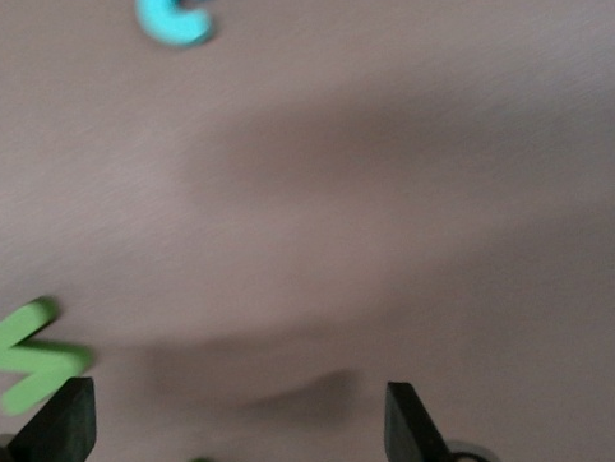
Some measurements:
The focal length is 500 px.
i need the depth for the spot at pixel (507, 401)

6.7 in

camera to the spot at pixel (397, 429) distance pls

5.5 in

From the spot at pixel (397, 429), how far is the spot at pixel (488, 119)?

3.8 in

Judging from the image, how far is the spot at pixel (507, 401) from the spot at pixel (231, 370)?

3.6 in

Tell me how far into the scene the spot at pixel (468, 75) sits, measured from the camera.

6.1 in

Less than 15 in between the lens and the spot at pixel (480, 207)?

Yes

